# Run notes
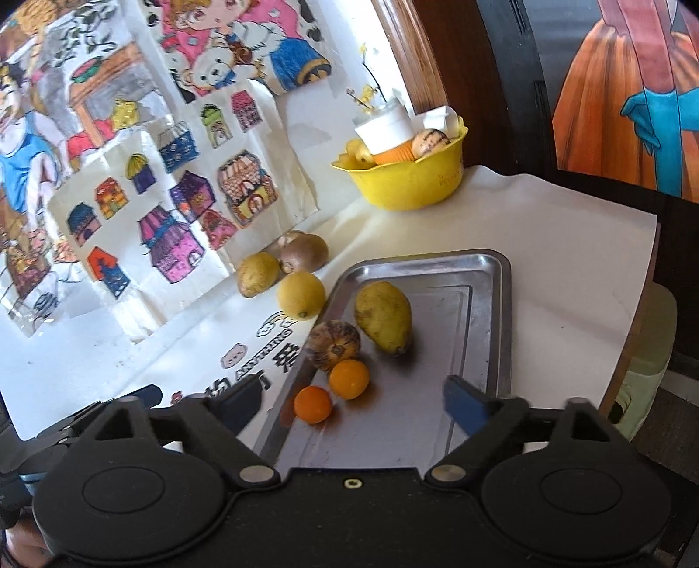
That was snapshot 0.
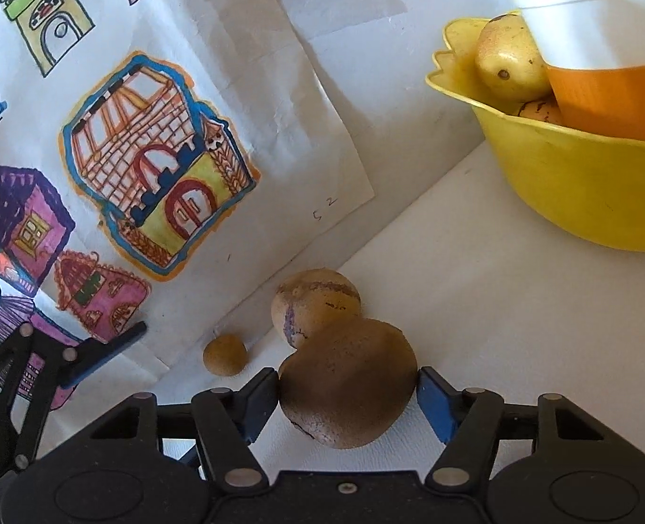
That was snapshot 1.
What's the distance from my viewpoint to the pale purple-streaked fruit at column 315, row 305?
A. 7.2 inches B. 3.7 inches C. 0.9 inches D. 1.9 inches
A. 7.2 inches
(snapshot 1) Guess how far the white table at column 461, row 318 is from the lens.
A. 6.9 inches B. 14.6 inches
A. 6.9 inches
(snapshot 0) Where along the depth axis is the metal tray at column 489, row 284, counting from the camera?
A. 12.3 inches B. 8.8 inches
A. 12.3 inches
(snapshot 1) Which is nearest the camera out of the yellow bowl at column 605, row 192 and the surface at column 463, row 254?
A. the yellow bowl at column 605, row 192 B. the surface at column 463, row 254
A. the yellow bowl at column 605, row 192
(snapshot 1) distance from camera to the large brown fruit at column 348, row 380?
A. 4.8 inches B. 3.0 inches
A. 4.8 inches
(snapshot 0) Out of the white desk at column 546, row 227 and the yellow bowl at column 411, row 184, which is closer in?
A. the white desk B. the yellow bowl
A. the white desk
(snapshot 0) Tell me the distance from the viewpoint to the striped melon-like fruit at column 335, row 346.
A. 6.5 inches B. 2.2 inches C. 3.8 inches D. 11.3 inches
D. 11.3 inches
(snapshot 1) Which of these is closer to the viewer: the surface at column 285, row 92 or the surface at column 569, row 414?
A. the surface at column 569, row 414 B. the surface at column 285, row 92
A. the surface at column 569, row 414
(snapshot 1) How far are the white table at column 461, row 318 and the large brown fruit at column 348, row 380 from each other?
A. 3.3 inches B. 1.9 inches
A. 3.3 inches
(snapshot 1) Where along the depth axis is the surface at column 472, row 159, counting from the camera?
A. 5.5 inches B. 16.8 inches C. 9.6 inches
C. 9.6 inches
